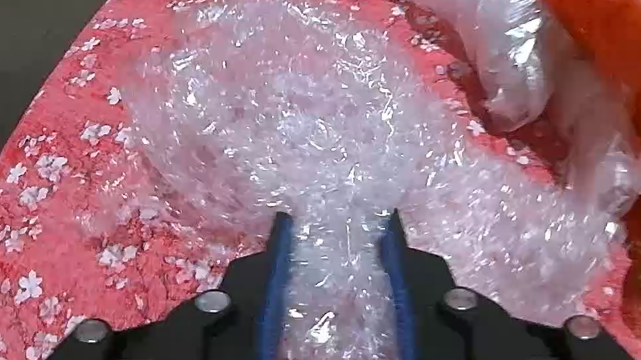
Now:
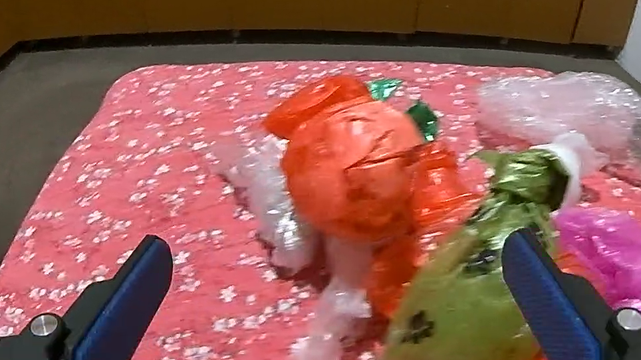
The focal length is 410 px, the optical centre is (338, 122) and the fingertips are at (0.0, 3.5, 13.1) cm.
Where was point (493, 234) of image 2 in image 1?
out of view
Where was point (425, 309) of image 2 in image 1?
out of view
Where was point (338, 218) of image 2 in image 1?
out of view
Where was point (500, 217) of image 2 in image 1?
out of view
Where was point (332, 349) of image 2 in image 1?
[600, 233]
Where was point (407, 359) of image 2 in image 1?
out of view
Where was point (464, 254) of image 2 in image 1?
out of view
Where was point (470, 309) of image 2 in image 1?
out of view
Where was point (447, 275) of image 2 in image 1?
out of view
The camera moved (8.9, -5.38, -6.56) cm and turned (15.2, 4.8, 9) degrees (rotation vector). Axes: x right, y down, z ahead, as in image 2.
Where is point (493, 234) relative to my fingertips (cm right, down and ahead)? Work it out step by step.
In image 1: out of view, so can't triangulate
Depth by eye ≈ 16.0 cm
Right of the camera ≈ 6.5 cm
Down from the camera ≈ 4.8 cm
Offset = (right, down, depth) - fingertips = (6.5, 4.8, 16.0) - (0.0, 3.5, 13.1) = (6.5, 1.3, 2.9) cm
Would closing now pinch that exact spot? no
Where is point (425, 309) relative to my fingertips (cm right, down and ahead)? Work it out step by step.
In image 1: out of view, so can't triangulate
Depth by eye ≈ 15.4 cm
Right of the camera ≈ 3.6 cm
Down from the camera ≈ 7.7 cm
Offset = (right, down, depth) - fingertips = (3.6, 7.7, 15.4) - (0.0, 3.5, 13.1) = (3.6, 4.2, 2.3) cm
Would closing now pinch that exact spot? no
